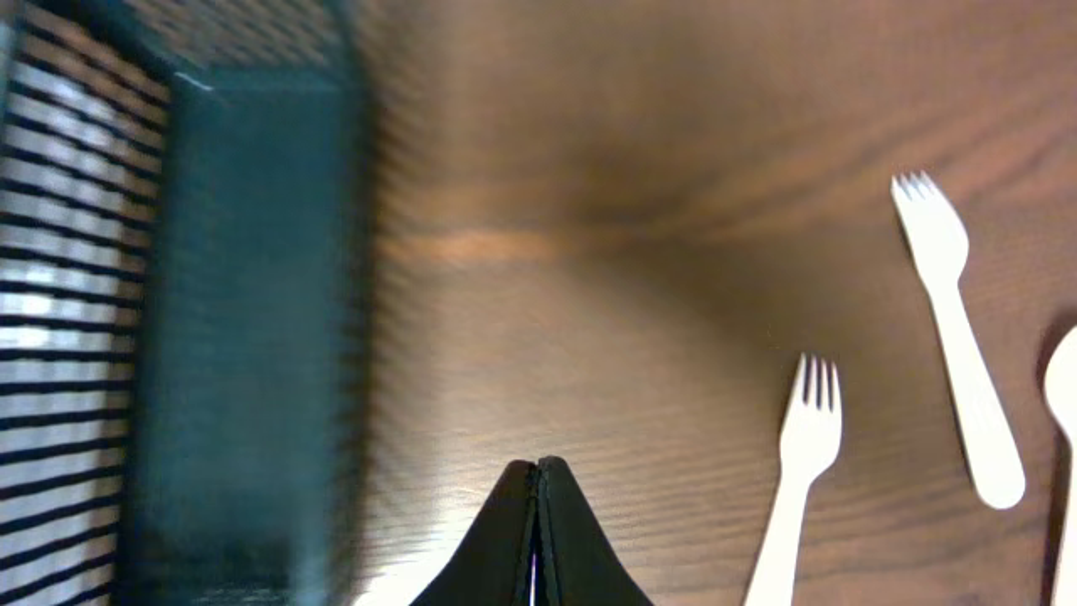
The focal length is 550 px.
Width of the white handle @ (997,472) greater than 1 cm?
Yes
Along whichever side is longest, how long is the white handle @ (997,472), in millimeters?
Roughly 104 mm
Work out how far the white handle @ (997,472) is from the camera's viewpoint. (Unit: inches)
Roughly 10.1 in
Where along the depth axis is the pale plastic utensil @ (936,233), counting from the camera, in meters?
Roughly 0.270 m
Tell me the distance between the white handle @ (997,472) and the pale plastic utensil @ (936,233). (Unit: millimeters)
Roughly 117 mm
